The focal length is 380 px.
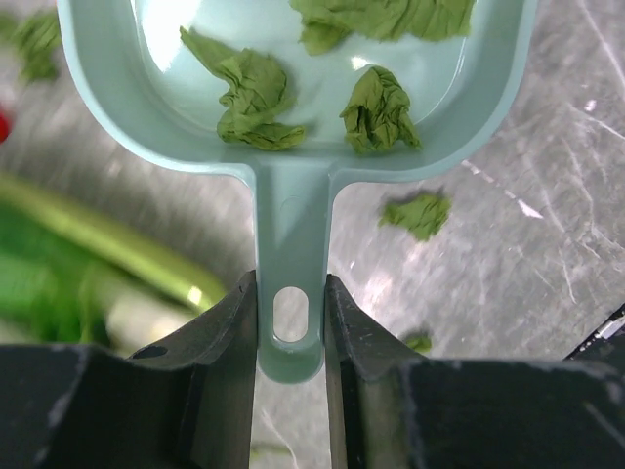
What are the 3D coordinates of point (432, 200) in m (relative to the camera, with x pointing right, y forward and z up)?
(0.098, 0.308, 0.029)

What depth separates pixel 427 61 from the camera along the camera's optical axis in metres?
0.137

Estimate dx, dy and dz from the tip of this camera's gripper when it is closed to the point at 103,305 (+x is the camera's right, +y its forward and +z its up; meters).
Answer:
(-0.152, 0.138, -0.034)

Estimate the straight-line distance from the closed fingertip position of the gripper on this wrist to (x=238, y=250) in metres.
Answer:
0.214

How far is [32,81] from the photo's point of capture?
0.329 m

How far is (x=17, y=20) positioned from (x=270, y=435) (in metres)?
0.455

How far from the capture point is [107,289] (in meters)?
0.292

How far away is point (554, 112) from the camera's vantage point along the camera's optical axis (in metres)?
0.290

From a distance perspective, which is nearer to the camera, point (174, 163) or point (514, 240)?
point (174, 163)

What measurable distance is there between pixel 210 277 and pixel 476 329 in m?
0.246

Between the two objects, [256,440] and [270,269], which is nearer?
[270,269]

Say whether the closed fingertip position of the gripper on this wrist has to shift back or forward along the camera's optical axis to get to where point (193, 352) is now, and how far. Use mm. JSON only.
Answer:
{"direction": "back", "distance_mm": 72}

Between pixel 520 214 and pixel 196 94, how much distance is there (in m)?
0.277

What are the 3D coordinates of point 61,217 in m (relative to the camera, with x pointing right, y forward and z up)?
(-0.187, 0.282, 0.015)

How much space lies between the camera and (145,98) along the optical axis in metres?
0.138

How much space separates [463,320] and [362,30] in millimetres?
283

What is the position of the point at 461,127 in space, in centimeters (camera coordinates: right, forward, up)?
(5.1, 12.9, 3.7)

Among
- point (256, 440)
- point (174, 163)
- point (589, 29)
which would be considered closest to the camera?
point (174, 163)

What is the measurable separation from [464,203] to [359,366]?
28.2 cm

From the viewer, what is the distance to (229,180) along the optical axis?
0.339 metres

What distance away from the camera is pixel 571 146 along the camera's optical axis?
294 millimetres

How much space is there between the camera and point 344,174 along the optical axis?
12.8 centimetres

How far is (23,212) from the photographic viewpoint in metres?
0.272

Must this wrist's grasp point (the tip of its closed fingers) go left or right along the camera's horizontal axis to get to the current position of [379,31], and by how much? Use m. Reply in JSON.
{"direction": "right", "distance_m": 0.030}

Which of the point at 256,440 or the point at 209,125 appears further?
the point at 256,440

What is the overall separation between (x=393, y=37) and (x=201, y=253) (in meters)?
0.276

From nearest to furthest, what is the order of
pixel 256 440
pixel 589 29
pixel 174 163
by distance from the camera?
pixel 174 163
pixel 589 29
pixel 256 440
